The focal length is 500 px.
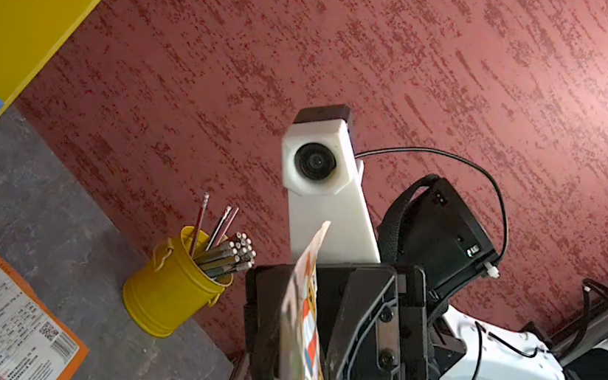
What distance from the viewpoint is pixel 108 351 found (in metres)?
0.56

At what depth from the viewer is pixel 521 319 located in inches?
31.05

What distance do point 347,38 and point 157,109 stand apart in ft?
0.99

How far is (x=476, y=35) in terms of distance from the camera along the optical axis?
0.72 metres

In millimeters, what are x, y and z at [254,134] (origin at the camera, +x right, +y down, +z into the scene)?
(-77, -76, 765)

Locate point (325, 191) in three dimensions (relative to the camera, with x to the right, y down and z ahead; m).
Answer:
(0.010, 0.002, 0.263)

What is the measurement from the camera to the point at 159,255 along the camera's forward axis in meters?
0.64

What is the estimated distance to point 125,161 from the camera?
78.8 cm

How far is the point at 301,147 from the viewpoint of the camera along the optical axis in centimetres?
26.2

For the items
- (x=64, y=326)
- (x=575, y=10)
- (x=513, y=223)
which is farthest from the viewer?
(x=513, y=223)

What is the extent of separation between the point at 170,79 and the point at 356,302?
607 mm

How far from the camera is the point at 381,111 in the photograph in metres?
0.74

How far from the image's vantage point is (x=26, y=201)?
2.004ft

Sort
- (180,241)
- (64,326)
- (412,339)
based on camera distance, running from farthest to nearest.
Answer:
1. (180,241)
2. (64,326)
3. (412,339)

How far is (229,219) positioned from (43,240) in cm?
23.9

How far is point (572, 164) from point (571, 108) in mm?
75

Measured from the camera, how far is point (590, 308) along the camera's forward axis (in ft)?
2.50

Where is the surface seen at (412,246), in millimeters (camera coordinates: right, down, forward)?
(73, 38, 342)

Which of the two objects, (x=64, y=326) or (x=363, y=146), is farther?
(x=363, y=146)

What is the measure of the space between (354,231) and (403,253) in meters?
0.09

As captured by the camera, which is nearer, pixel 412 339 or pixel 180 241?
pixel 412 339

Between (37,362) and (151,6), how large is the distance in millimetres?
492

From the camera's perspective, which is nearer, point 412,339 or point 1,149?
point 412,339
